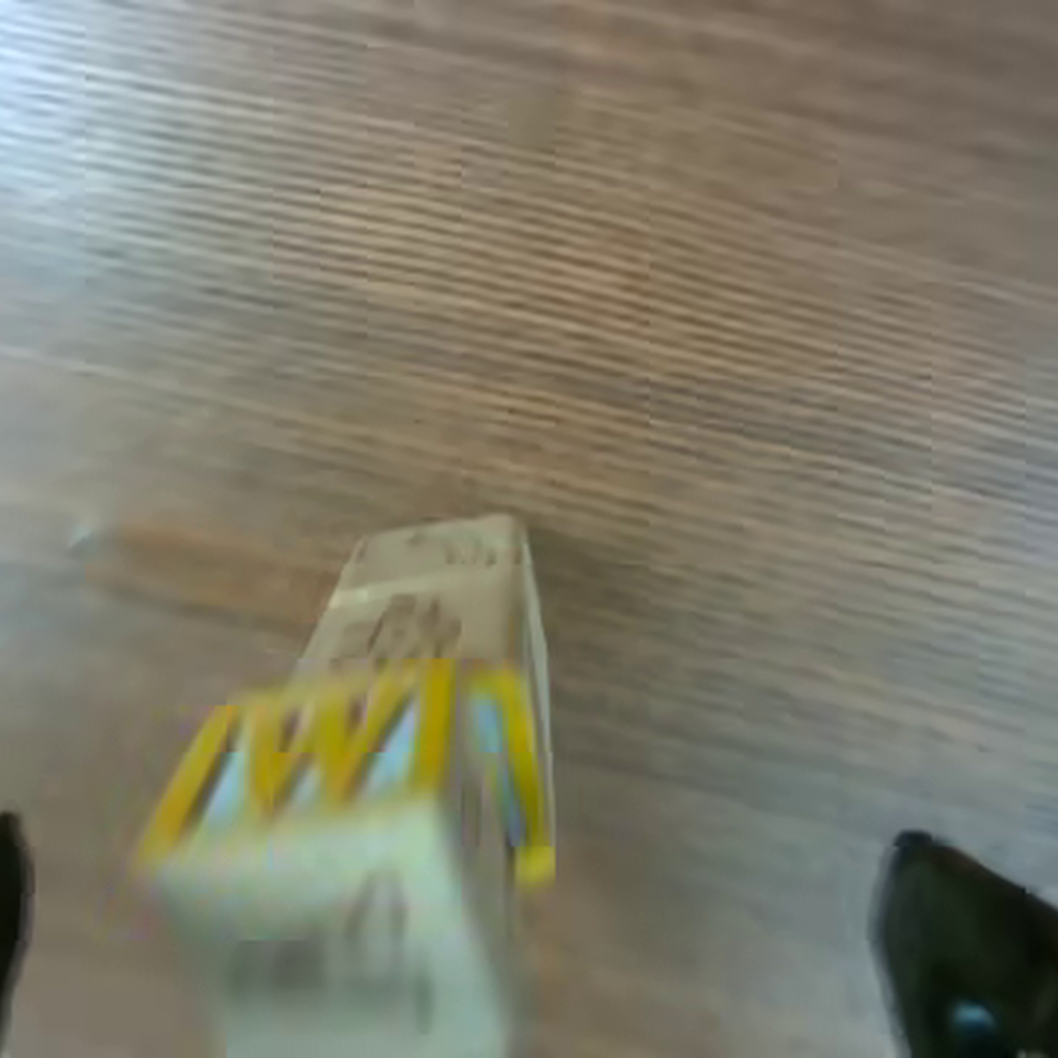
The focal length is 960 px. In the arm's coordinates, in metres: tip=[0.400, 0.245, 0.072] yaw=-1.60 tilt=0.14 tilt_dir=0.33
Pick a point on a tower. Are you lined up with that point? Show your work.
Tower: pixel (377, 759)
Spot straight below the gripper: (450, 875)
Offset right in the picture ≈ -0.007 m
Offset up in the picture ≈ 0.012 m
Picture right, in the arm's axes = (cos(yaw), sin(yaw)) = (cos(-1.60), sin(-1.60)) = (-0.029, -1.000)
Picture up, in the arm's axes = (-sin(yaw), cos(yaw)) = (1.000, -0.029)
Move = offset right × picture right + offset up × picture up = -0.007 × (-0.029, -1.000) + 0.012 × (1.000, -0.029) = (0.012, 0.007) m
Target = tip + move = (0.400, 0.245) + (0.012, 0.007) = (0.412, 0.252) m
Distance to move = √(0.012² + 0.007²) = 0.014 m
Lined up (within 0.02 m)? 0.014 < 0.02, so yes
